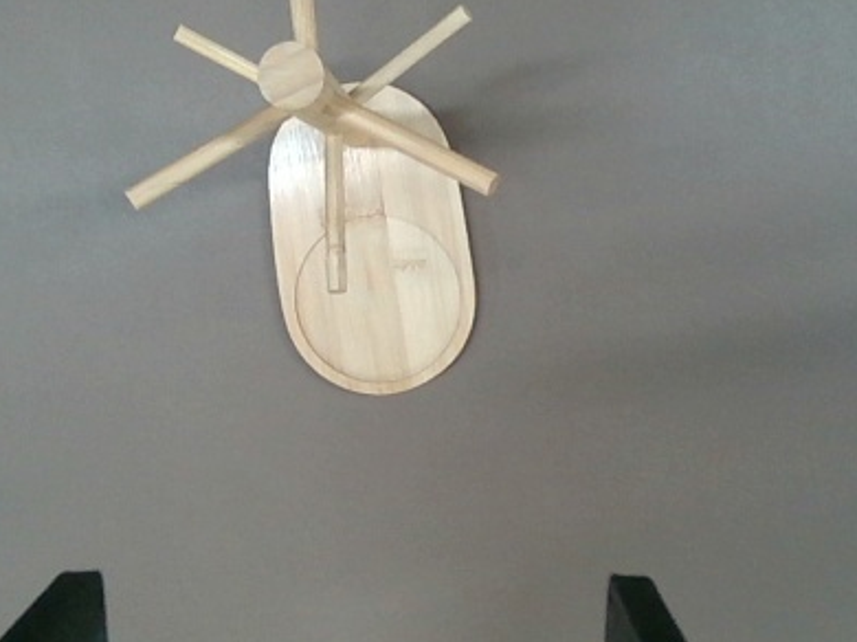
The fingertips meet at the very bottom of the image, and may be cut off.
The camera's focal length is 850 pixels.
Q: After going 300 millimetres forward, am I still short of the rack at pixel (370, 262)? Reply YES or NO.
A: YES
